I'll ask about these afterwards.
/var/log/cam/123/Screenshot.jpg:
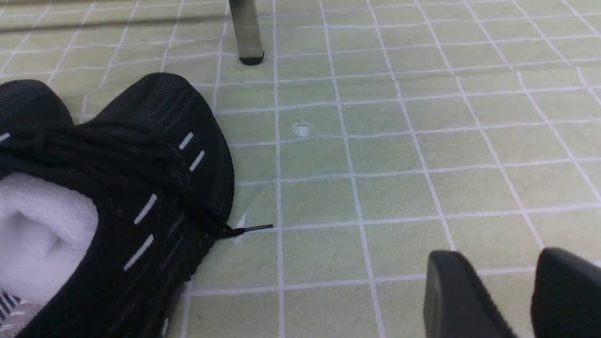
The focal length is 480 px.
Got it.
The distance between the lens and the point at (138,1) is 63.7 cm.
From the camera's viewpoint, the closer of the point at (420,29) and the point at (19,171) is the point at (19,171).
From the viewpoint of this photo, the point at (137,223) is 26.2 cm away.
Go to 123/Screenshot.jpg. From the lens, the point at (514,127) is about 39.9 cm away.
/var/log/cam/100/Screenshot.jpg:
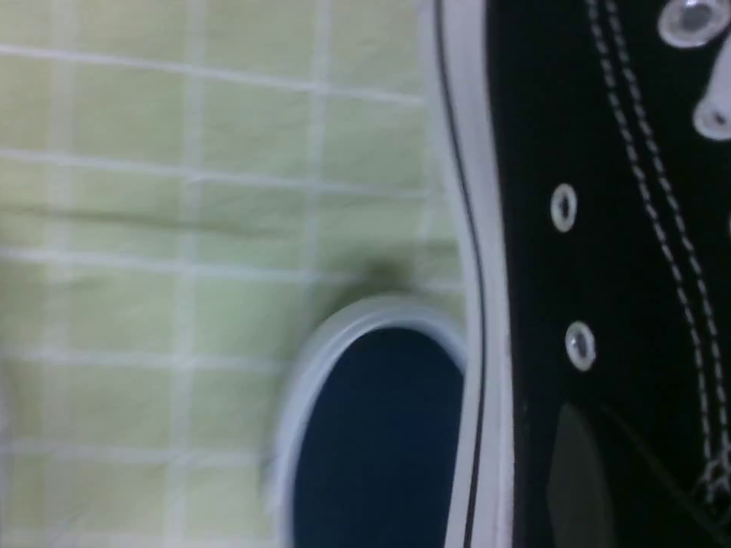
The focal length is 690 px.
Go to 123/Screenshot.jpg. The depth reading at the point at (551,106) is 41.6 cm.
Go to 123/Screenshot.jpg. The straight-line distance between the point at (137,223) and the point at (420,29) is 38.9 cm.
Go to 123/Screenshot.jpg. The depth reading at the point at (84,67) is 52.3 cm.
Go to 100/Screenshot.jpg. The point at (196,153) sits 27.8 cm from the camera.
